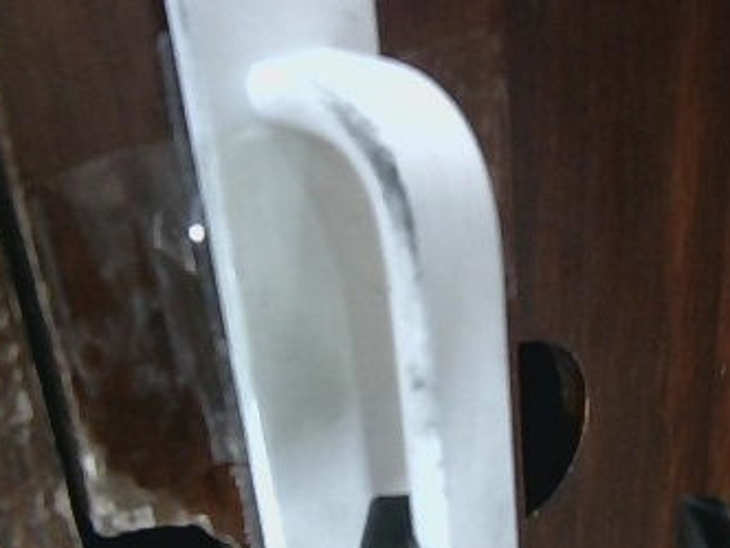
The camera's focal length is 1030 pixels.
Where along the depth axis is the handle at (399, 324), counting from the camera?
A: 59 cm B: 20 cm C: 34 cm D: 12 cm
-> D: 12 cm
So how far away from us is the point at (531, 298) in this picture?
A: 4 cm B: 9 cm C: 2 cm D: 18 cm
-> D: 18 cm
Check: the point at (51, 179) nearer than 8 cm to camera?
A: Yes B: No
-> B: No
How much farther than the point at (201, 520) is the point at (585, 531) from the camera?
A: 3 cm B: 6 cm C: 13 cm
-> B: 6 cm
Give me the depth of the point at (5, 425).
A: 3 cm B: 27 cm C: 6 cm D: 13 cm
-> D: 13 cm
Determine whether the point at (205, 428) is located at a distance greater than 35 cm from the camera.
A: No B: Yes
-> A: No
